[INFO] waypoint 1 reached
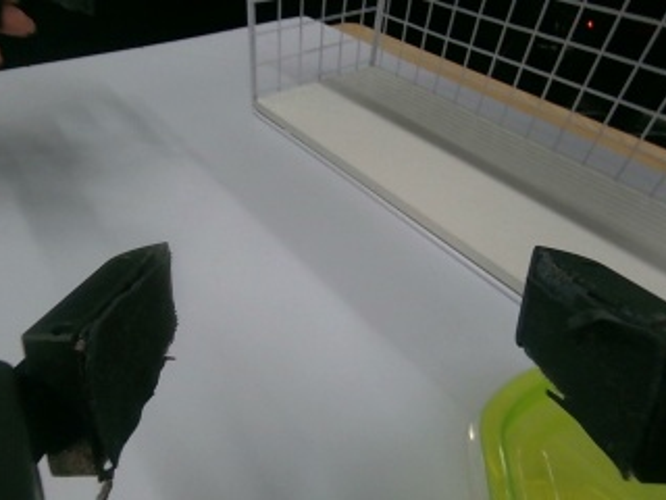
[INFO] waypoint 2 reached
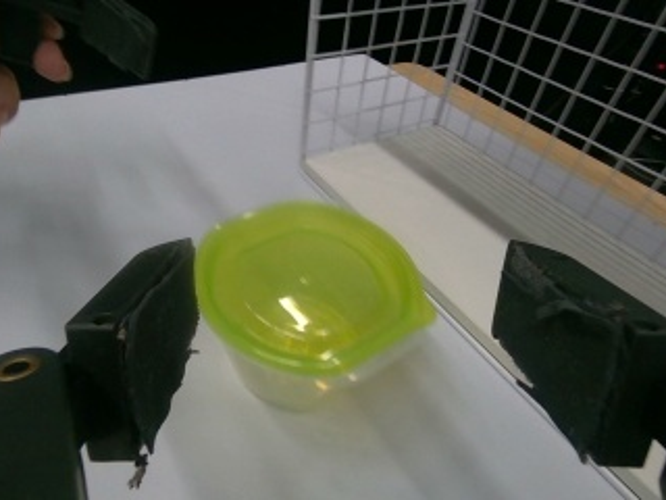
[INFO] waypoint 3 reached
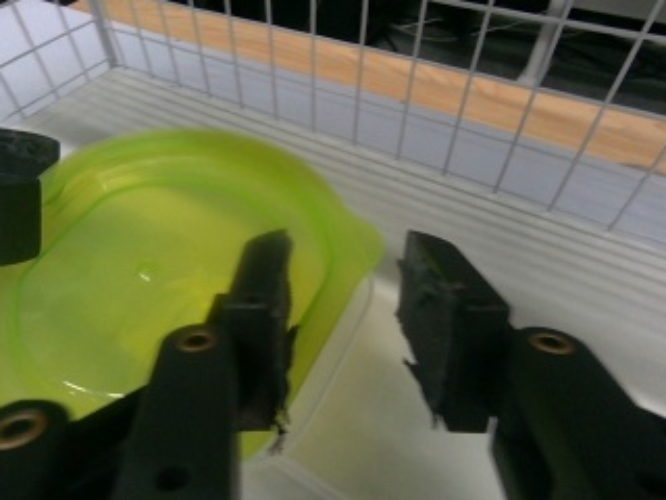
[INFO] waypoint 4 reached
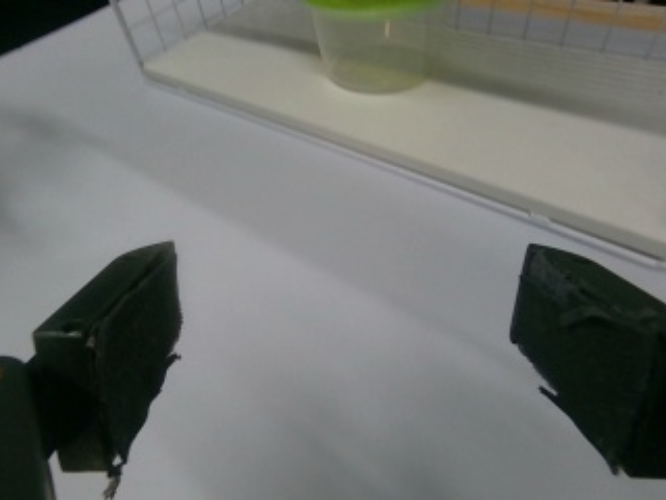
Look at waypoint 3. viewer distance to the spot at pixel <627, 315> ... 17.9 cm
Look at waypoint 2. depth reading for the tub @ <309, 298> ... 20.7 cm
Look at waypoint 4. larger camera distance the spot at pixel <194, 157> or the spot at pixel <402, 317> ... the spot at pixel <194, 157>
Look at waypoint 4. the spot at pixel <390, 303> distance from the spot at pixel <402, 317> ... 1.0 cm
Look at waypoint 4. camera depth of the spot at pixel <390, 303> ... 21.3 cm
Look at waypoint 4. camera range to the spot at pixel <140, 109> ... 35.7 cm
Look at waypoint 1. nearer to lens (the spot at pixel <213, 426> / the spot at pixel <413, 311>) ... the spot at pixel <213, 426>
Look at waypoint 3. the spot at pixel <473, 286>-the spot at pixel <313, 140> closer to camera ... the spot at pixel <473, 286>
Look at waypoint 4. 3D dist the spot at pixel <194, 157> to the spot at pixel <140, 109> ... 9.4 cm
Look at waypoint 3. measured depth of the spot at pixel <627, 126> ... 32.3 cm
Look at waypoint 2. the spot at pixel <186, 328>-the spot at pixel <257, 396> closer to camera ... the spot at pixel <186, 328>
